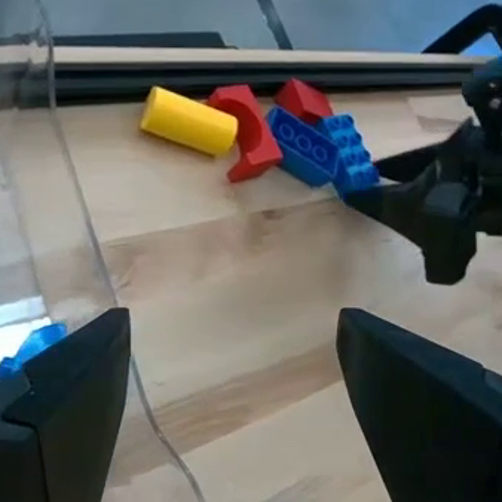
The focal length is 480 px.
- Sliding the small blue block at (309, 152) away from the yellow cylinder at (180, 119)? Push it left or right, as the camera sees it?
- Right
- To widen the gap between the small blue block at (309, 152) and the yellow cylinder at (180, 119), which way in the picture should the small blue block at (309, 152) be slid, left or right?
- Right
